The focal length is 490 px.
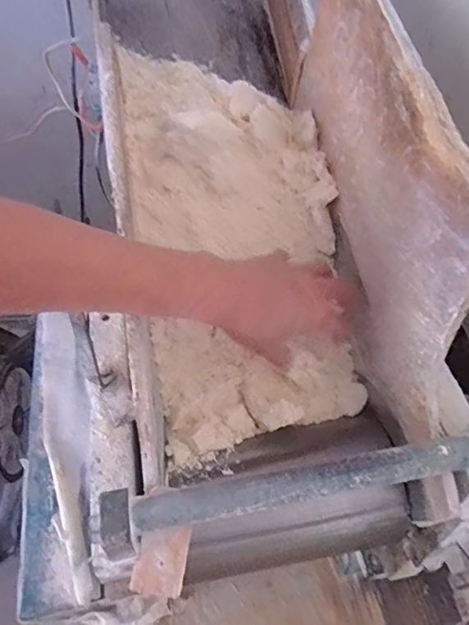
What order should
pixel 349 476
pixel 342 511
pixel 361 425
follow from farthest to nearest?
pixel 361 425
pixel 342 511
pixel 349 476

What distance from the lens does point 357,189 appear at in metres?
0.51

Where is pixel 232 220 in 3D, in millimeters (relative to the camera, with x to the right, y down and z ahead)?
(-2, -101, 540)

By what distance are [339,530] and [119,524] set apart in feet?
0.77

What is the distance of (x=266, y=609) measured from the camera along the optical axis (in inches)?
29.11

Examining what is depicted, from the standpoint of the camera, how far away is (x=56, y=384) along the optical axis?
49.5 cm

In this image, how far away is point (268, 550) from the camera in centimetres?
47.0

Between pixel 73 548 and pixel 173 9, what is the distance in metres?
0.77

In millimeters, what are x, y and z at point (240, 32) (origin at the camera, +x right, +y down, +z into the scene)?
(9, -422, 745)

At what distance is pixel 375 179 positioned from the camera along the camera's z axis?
465 millimetres

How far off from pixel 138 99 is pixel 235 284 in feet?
1.14

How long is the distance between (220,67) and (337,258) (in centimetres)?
37.6

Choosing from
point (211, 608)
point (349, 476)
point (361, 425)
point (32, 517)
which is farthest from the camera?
point (211, 608)

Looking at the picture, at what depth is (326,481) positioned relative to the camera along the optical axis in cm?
36.3

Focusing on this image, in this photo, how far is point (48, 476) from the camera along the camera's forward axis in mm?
440

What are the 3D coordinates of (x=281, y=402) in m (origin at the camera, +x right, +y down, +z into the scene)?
(0.046, 0.087, 0.479)

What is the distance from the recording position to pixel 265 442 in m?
0.50

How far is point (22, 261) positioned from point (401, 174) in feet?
1.01

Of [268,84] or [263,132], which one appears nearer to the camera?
[263,132]

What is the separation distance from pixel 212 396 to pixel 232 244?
0.542 ft

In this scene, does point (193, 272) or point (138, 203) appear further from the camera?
point (138, 203)

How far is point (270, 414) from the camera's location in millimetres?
484

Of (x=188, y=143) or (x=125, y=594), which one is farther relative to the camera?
(x=188, y=143)
